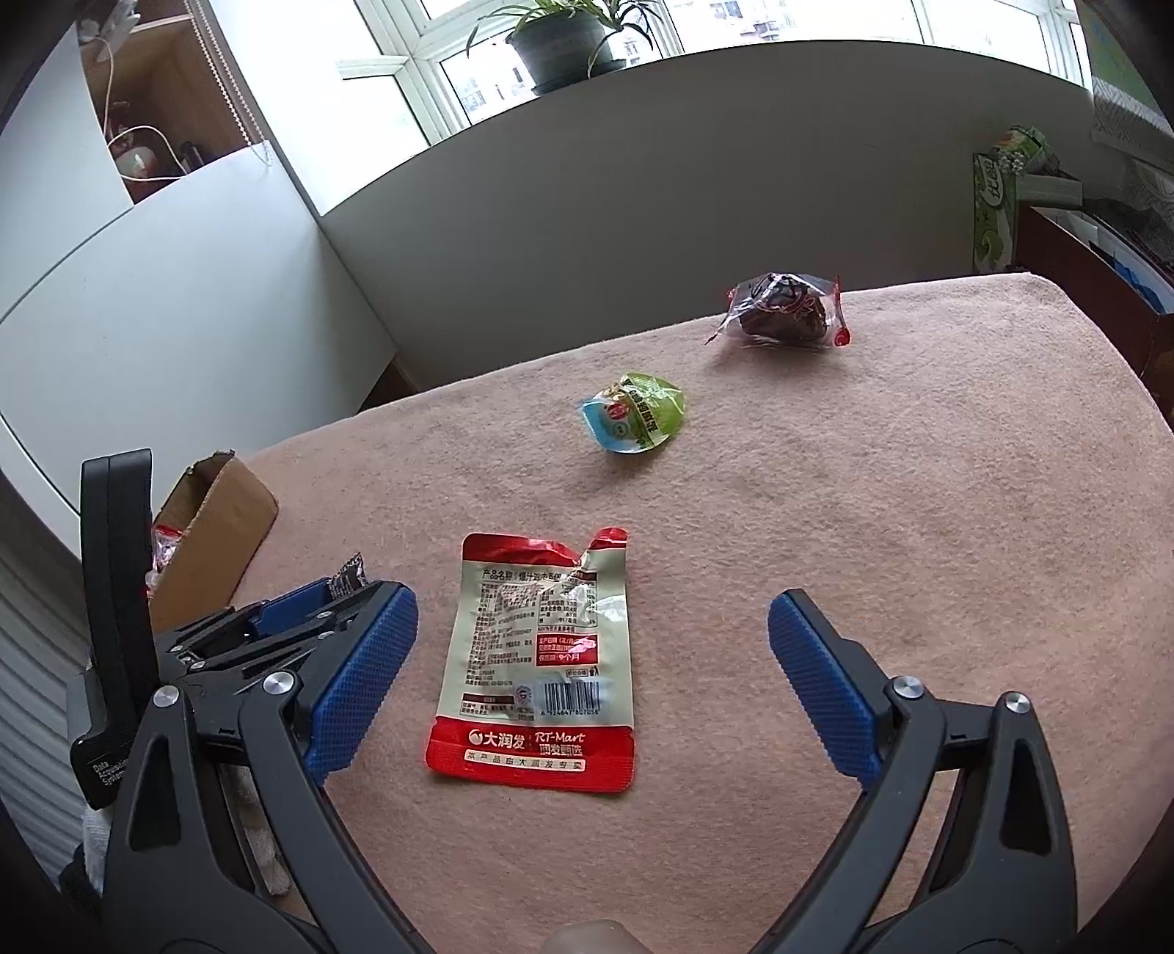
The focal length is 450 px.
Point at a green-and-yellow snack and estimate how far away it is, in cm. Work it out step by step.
Pixel: (637, 411)
Edges: (615, 382), (660, 447)
Apparent size = √((660 − 615)² + (447 − 382)²) = 79 px
True size ≈ 3.8 cm
Distance = focal length × true size / apparent size = 450 × 3.8 / 79 = 21.6 cm
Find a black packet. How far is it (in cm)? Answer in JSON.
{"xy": [348, 572], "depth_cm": 21.1}
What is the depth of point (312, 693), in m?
0.064
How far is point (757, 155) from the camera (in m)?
0.503
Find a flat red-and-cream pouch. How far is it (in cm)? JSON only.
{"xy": [536, 662], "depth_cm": 14.5}
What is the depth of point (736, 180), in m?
0.537
